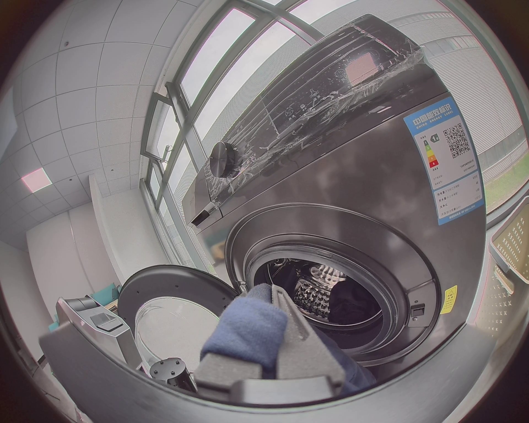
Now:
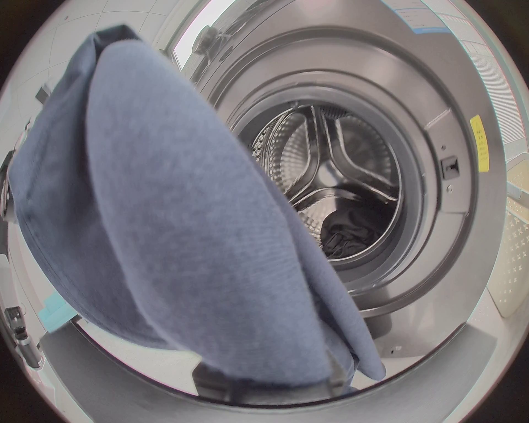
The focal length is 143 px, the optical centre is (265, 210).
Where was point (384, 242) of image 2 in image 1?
[373, 322]
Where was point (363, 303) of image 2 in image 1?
[355, 358]
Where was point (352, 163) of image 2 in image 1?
hidden
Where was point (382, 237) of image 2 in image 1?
[373, 317]
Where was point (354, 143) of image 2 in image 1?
hidden
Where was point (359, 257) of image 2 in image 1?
[355, 327]
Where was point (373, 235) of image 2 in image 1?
[370, 305]
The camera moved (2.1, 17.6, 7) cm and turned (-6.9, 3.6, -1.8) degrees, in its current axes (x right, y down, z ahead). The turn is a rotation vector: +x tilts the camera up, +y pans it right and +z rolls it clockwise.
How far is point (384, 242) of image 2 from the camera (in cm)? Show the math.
Same point in image 1: (373, 322)
Lens distortion: too large to triangulate
Depth by eye ≈ 19.2 cm
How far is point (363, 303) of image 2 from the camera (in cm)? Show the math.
Same point in image 1: (355, 358)
Lens distortion: too large to triangulate
Depth by eye ≈ 19.5 cm
